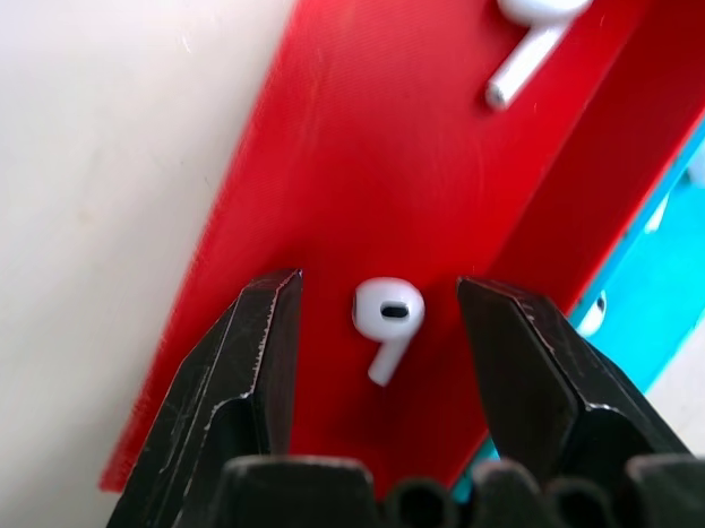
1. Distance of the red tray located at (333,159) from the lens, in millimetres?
98 mm
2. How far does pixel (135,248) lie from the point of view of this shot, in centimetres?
9.9 cm
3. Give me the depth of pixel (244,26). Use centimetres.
8.9 cm
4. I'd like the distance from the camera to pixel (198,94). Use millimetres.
92 mm
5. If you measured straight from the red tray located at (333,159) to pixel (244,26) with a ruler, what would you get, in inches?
1.3 in
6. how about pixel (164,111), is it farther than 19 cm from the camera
no
